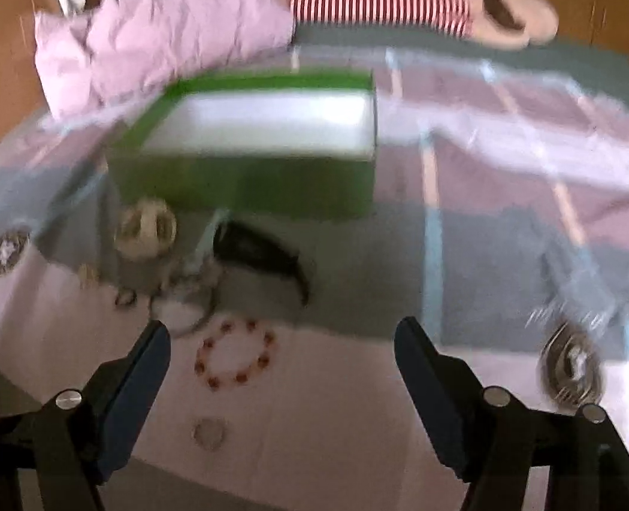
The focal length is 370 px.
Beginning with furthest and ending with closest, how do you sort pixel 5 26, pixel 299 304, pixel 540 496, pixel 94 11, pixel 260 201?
1. pixel 94 11
2. pixel 5 26
3. pixel 260 201
4. pixel 299 304
5. pixel 540 496

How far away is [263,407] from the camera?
230mm

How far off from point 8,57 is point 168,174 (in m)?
0.551

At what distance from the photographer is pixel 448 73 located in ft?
1.947

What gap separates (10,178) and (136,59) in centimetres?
30.8

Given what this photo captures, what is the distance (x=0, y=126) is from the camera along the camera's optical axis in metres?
0.476

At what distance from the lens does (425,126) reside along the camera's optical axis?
45.1 centimetres

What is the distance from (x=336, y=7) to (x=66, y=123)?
74.6 cm

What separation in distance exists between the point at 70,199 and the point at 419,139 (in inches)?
17.41

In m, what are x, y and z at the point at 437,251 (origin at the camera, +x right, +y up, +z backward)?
(0.109, 0.002, -0.315)

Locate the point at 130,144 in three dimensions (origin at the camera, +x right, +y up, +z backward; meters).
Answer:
(-0.207, 0.124, -0.366)

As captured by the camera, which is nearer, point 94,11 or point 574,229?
point 574,229

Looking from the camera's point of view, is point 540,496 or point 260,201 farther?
point 260,201

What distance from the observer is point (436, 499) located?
182 millimetres

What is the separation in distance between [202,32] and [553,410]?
752mm

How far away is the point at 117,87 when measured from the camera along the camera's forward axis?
1.777 ft

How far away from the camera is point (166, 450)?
206mm

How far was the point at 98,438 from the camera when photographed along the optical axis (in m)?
0.061

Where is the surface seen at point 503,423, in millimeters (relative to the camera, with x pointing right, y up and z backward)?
(41, -37, -67)

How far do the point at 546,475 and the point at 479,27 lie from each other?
0.965 metres

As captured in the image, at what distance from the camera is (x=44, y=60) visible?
49.9 centimetres

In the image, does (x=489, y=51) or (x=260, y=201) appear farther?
(x=489, y=51)

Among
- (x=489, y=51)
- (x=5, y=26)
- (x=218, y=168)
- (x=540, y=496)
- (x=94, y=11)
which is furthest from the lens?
(x=489, y=51)
